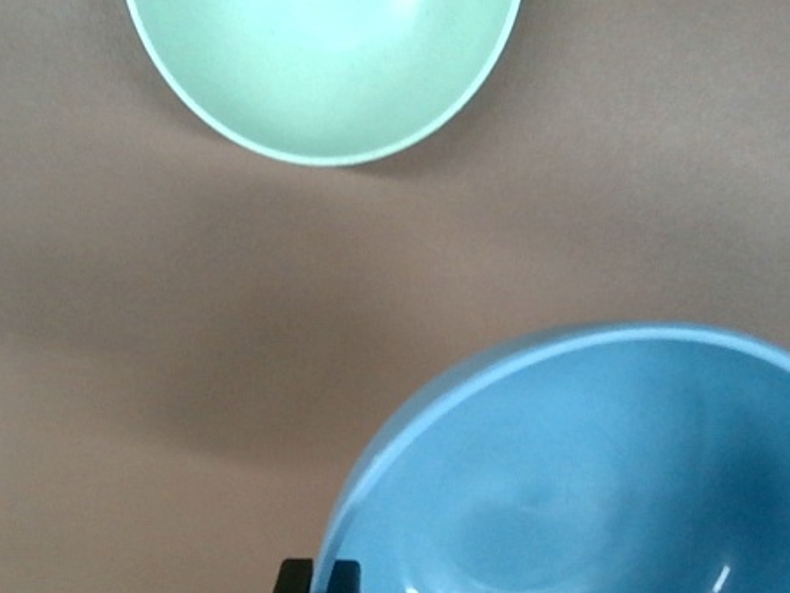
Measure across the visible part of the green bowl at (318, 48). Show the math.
True size ≈ 12.0 cm
Edges: (147, 50), (499, 50)
Size in pixels = 499 − 147 = 352 px
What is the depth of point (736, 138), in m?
0.295
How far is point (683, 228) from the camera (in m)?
0.309
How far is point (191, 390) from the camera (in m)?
0.340
